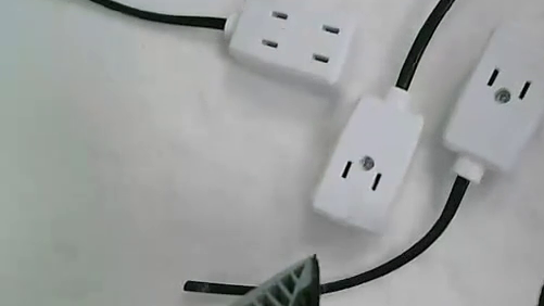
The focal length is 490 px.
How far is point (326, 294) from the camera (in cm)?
18.1
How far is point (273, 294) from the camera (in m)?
0.11
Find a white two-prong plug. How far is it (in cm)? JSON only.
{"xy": [358, 189], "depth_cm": 16.4}
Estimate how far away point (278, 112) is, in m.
0.19
